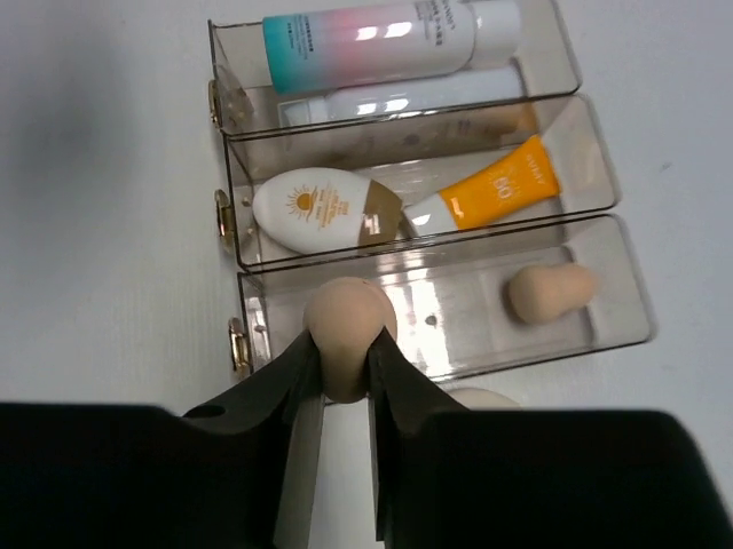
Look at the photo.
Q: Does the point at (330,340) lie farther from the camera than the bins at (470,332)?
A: Nope
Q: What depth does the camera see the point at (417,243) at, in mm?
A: 255
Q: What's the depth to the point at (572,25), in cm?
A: 36.1
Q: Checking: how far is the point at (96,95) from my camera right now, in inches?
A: 13.1
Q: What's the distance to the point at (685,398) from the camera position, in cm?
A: 30.2
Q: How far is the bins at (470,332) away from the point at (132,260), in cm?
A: 23.7
